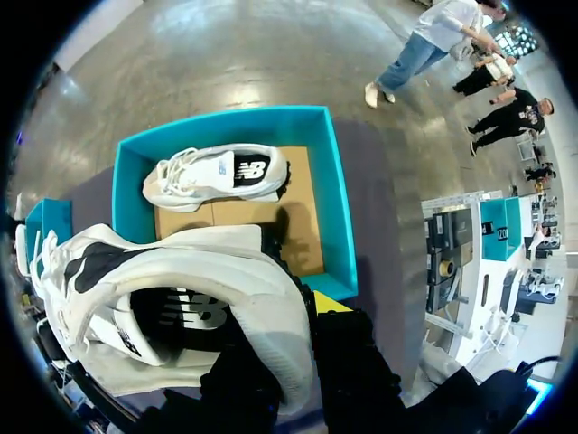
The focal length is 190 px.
Pixel (179,97) appears at a camera distance of 101 centimetres.
For pixel (396,98) versus pixel (396,139), the deeper object is pixel (396,98).
Pixel (396,98) and pixel (275,70) sit about 119 centimetres from each other.
Measured from the camera, pixel (275,70) sits behind pixel (317,128) by 88 centimetres.
With pixel (309,136) set to zero depth, pixel (382,297) sits at 8 centimetres.
